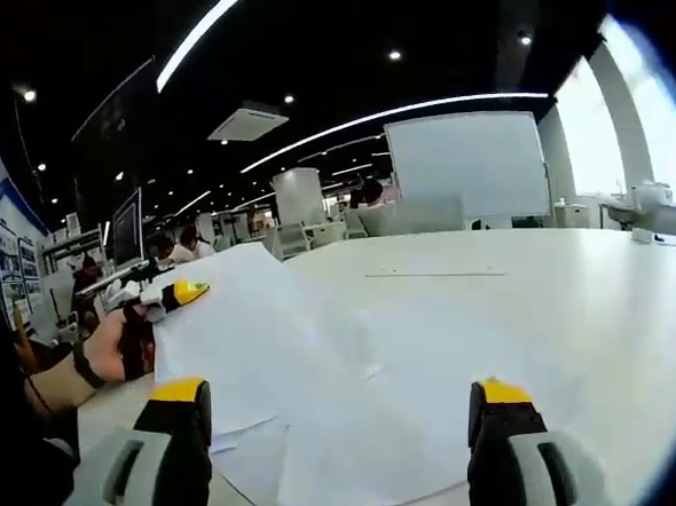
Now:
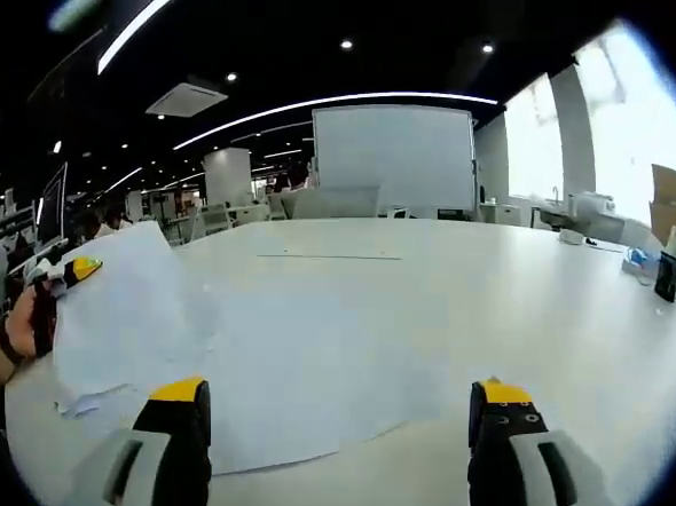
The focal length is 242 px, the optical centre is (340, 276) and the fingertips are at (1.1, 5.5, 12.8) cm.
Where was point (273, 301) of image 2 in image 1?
[408, 323]
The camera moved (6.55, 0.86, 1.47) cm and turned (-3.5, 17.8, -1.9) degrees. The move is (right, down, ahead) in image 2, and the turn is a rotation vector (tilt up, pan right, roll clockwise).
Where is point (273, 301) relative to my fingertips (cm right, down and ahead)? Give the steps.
In image 1: (408, 323)
Lens distortion: too large to triangulate
Depth ≈ 28.3 cm
Right of the camera ≈ -8.1 cm
Down from the camera ≈ 3.0 cm
From the fingertips = (right, down, depth) - fingertips = (-8.1, 3.0, 28.3) - (1.1, 5.5, 12.8) = (-9.2, -2.5, 15.5) cm
Would closing now pinch that exact spot? no
